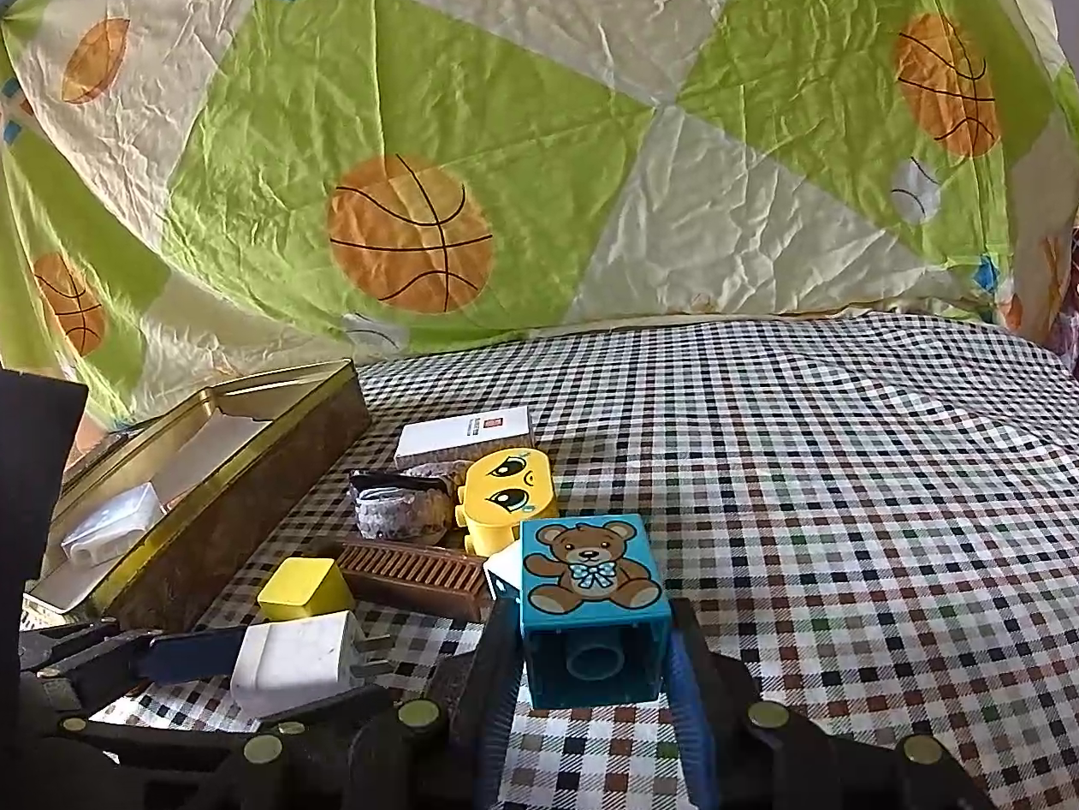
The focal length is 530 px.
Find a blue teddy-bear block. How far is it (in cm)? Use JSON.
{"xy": [590, 607], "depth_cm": 10.6}
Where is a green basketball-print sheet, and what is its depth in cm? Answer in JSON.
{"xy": [495, 144], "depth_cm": 37.6}
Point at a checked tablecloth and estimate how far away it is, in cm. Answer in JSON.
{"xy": [880, 531], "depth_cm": 20.8}
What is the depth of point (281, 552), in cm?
24.6
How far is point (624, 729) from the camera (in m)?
0.15
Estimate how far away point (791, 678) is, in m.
0.15
